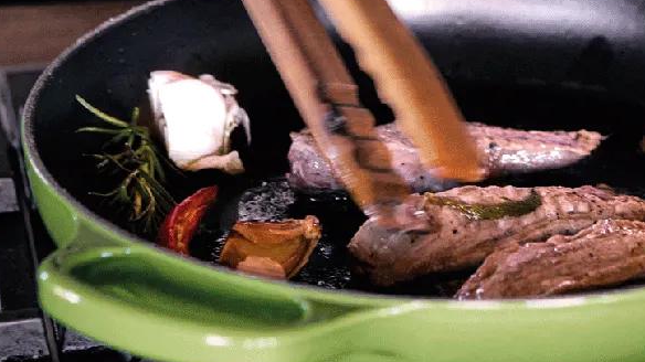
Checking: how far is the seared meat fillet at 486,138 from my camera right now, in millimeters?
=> Roughly 658 mm
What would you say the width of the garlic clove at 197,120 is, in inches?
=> Roughly 1.2 in
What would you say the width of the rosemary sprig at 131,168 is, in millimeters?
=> Roughly 25 mm
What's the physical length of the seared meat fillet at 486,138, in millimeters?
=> Roughly 106 mm
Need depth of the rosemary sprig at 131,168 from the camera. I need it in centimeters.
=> Roughly 62.7 cm
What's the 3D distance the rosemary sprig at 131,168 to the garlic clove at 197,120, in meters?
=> Roughly 0.026 m
